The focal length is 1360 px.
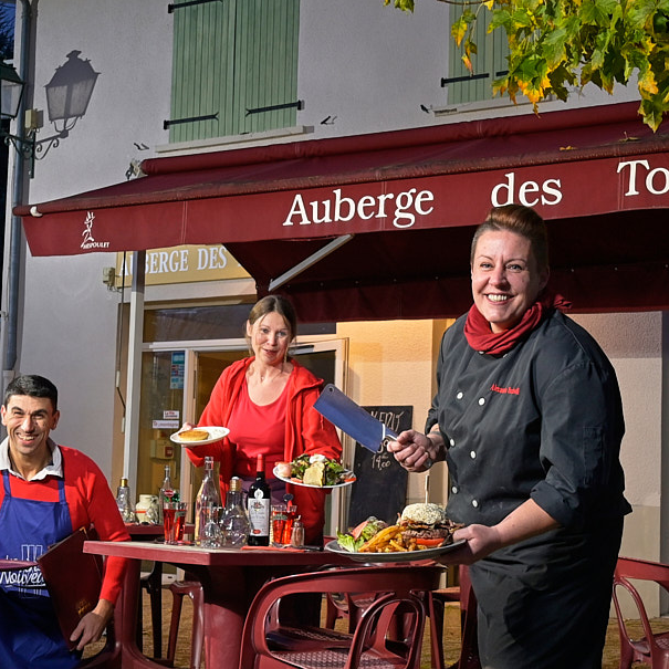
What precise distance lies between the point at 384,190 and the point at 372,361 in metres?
5.33

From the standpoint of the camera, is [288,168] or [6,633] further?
[288,168]

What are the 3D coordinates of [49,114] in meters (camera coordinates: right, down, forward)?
(-2.93, -2.26, 14.13)

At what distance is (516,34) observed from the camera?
4.44 m

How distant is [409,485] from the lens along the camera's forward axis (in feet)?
37.0

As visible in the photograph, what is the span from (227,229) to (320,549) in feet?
7.98

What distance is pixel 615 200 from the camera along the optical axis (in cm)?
595

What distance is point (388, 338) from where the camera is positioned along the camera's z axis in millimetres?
11869

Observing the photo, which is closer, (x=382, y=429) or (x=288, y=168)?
(x=382, y=429)

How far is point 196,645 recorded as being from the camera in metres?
7.16

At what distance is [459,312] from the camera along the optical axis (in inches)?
331

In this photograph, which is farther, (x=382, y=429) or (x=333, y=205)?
(x=333, y=205)

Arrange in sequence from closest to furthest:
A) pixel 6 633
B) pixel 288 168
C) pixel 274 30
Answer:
pixel 6 633
pixel 288 168
pixel 274 30

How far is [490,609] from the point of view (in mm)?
3418

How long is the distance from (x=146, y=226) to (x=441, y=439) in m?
4.17

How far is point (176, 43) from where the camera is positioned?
13529mm

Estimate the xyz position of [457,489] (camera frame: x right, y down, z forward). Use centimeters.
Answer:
(33, 42, 367)

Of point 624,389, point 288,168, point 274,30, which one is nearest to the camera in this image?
point 288,168

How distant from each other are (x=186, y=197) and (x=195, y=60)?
249 inches

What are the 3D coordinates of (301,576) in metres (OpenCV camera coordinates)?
(-0.11, 0.80, 4.47)

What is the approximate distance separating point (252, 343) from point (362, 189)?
122 centimetres

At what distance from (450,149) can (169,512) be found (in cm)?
283

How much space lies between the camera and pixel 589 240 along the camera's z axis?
793 cm
